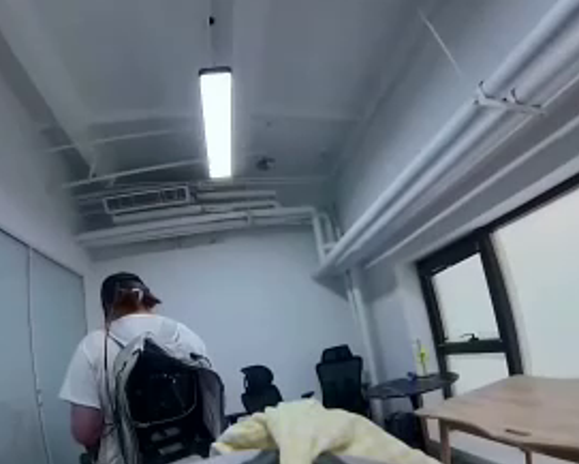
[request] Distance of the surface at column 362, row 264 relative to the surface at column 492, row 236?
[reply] 1814 millimeters.
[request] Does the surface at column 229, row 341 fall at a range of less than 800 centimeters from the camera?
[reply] Yes.
